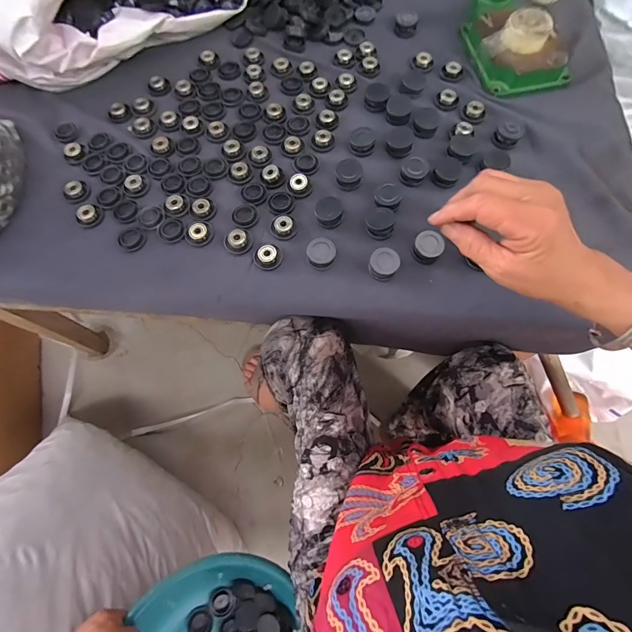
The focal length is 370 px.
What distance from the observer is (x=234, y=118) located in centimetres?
51.1

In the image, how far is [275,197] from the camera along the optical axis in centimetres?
46.1

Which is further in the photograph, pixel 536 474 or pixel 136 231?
pixel 136 231

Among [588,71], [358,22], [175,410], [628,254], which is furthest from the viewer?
[175,410]

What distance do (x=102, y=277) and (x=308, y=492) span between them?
35.1 centimetres

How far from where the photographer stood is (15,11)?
1.330 feet

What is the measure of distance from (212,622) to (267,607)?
0.244 feet

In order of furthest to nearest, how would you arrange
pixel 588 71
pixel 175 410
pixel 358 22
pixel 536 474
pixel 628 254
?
1. pixel 175 410
2. pixel 358 22
3. pixel 588 71
4. pixel 628 254
5. pixel 536 474

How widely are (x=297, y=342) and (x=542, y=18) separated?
0.535 meters

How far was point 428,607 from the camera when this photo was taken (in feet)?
0.679

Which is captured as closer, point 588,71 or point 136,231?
point 136,231

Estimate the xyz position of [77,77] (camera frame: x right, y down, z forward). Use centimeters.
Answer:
(-34.5, -34.3, 53.1)

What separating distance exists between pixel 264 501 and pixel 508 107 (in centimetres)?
83.3

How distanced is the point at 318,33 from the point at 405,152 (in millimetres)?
257

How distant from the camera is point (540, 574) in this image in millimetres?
197

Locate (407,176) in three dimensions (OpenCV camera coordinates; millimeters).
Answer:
(114, -173, 458)

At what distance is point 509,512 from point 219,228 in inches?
15.70

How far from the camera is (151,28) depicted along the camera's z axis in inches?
20.49

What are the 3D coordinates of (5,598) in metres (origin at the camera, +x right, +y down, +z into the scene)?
(-0.345, 0.313, 0.404)

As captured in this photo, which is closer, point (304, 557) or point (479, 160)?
point (304, 557)

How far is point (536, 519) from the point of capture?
22.8 centimetres

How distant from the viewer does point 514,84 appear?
50.3cm

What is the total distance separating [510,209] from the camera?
0.828ft
